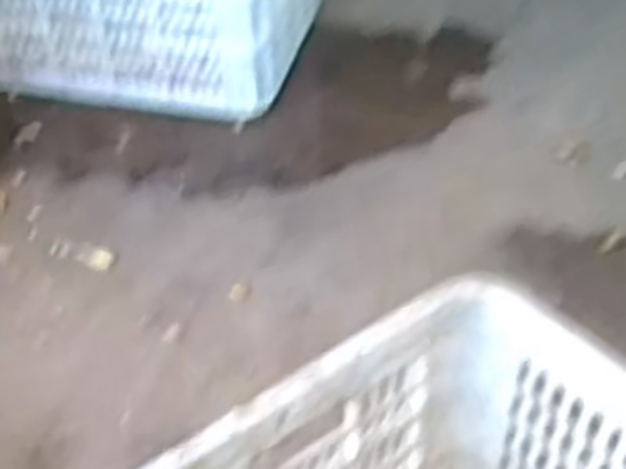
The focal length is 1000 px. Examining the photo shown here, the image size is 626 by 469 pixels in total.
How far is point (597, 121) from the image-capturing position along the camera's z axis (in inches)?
50.62

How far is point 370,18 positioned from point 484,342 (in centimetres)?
96.8

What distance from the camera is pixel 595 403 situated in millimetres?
673

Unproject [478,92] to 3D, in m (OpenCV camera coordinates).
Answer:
(0.228, -0.195, 1.414)

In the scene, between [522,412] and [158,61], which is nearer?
[522,412]

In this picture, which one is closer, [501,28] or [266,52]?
[266,52]

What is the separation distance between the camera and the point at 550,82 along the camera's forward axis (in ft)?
4.502

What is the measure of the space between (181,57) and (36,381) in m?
0.525

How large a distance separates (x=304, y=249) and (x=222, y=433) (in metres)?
0.534

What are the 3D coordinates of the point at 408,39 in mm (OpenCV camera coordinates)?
(143, -292, 1545)

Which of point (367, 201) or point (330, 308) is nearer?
point (330, 308)

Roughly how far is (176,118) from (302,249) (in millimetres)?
375

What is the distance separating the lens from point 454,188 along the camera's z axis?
50.41 inches

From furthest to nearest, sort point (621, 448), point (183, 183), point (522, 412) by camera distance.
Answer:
1. point (183, 183)
2. point (522, 412)
3. point (621, 448)

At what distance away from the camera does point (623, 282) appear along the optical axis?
109.6 centimetres

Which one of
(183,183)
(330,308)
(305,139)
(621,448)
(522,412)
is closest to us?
(621,448)

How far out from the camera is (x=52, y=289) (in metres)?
1.122

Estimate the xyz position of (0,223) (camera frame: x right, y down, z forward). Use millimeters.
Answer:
(-387, -12, 1228)

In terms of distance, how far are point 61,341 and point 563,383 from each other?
0.580m

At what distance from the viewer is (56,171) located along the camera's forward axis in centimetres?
129.1

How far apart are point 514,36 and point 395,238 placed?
17.34 inches

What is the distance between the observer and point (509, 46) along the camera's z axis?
1473mm

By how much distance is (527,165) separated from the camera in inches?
50.57
